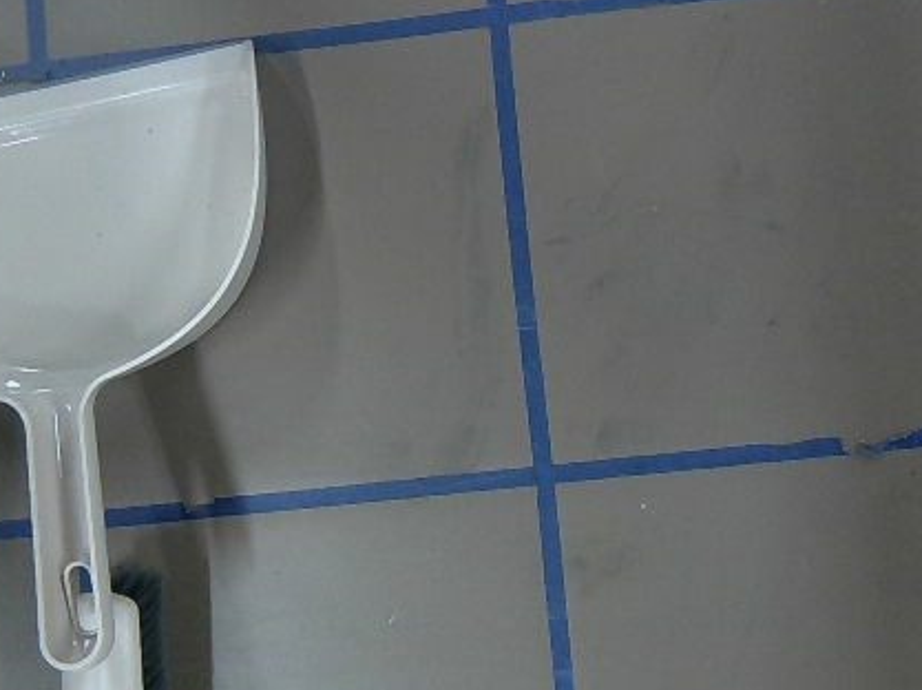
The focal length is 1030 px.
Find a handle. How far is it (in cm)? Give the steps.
Location: (60, 450)
Opposite edges: (53, 394), (80, 669)
Size in pixels = √((80 - 53)² + (669 - 394)²) = 276 px
Physical size ≈ 12.4 cm
Depth = focal length · physical size / size in pixels = 1030 · 12.4 / 276 = 46.3 cm
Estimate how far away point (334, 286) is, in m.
0.536
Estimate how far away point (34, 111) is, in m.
0.534
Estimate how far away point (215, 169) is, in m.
0.527
